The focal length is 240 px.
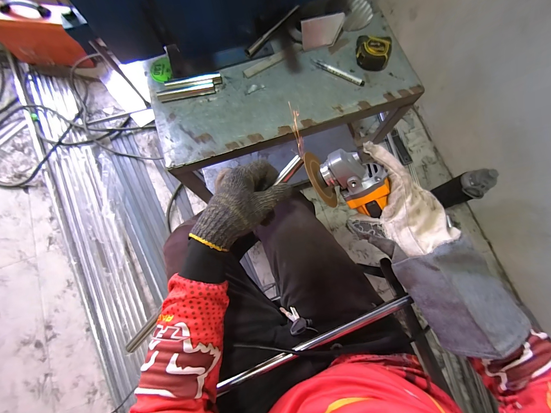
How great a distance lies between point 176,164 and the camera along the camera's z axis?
0.515 metres

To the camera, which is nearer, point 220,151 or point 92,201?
point 220,151

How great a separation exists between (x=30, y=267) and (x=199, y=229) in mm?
1146

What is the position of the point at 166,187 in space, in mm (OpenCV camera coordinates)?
(-482, -86, 1065)

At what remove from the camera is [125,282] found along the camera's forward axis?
96.4cm

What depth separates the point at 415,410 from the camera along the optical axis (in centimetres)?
25.4

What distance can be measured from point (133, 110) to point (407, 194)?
1.294 metres

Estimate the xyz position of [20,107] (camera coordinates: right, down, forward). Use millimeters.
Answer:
(-1181, -460, 1112)

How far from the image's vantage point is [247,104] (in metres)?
0.551

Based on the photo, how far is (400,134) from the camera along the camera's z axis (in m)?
1.103

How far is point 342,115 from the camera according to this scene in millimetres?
541

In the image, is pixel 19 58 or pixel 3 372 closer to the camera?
pixel 3 372

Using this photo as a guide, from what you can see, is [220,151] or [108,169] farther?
[108,169]

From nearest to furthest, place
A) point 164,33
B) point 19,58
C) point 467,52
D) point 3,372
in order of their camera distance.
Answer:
point 164,33 < point 467,52 < point 3,372 < point 19,58

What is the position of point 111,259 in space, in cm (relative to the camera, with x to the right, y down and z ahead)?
(-66.5, 21.5, 97.4)

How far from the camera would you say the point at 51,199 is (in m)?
1.042

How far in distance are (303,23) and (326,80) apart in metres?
0.133

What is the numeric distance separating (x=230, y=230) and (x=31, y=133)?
4.434 feet

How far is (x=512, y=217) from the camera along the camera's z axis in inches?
34.55

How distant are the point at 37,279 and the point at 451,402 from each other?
136.4 cm

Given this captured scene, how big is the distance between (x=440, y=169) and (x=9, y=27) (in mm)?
1926

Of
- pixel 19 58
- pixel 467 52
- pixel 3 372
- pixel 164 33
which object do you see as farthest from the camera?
pixel 19 58

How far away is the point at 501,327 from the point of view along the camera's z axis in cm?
28.6
